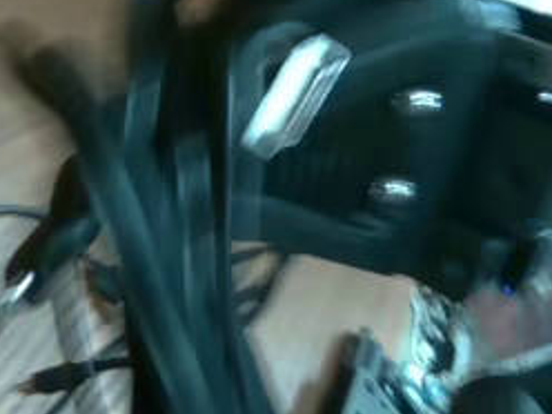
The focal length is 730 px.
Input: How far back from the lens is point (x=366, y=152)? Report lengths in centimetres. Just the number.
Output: 16.2
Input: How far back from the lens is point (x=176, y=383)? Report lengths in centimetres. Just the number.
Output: 13.4
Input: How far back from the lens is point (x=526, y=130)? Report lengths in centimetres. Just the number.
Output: 17.0
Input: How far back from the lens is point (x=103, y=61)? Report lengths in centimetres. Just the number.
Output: 44.9
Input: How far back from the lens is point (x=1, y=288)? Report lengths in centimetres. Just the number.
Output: 32.8
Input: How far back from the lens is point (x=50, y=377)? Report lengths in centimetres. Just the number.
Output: 32.9
